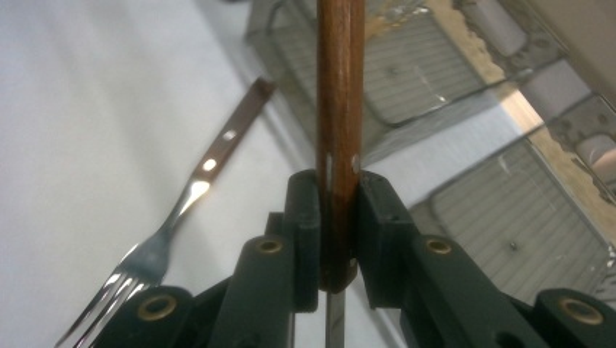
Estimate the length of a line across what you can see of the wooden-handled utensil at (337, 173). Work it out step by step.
Actual size ~ 1.2 cm
Edge pixels: (317, 173), (359, 173)
Size in the image = 359 - 317 = 42 px
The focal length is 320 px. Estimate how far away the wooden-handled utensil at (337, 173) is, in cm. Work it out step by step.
Depth = focal length * actual size / size in the image = 320 * 1.2 / 42 = 9.1 cm
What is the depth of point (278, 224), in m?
0.08
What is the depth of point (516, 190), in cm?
30.7
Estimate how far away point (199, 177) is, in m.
0.20
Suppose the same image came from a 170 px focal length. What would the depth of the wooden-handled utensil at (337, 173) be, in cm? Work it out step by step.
Depth = focal length * actual size / size in the image = 170 * 1.2 / 42 = 4.9 cm
